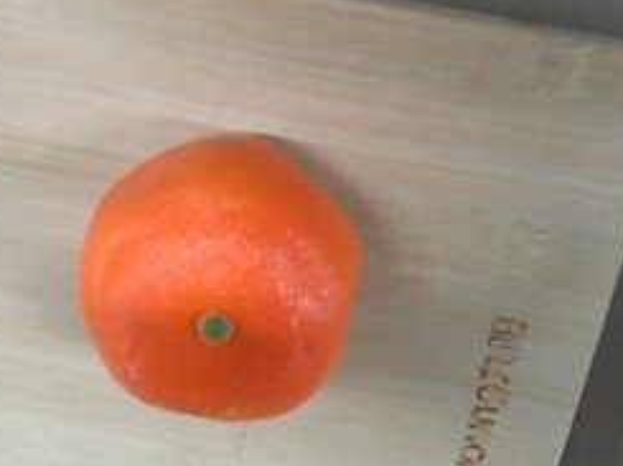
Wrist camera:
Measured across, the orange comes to 6.9 centimetres.
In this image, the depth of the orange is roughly 24.1 centimetres.
